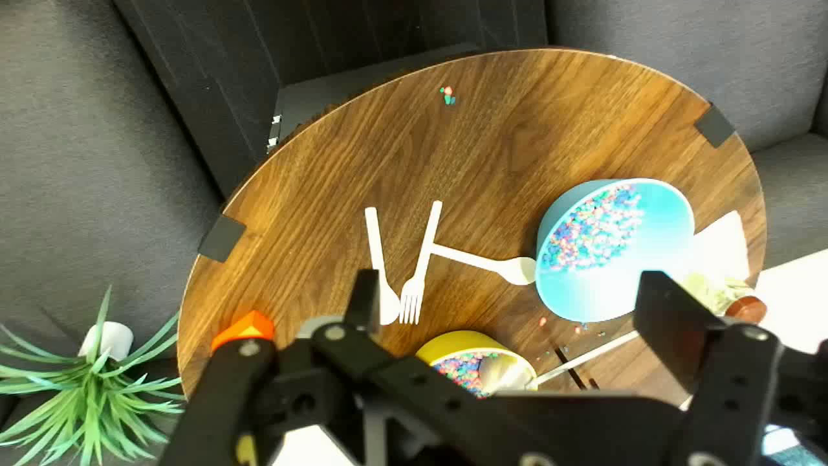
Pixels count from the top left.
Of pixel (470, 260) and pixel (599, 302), pixel (599, 302) is higher.
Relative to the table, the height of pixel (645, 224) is 0.017 m.
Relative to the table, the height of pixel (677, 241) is 0.034 m.
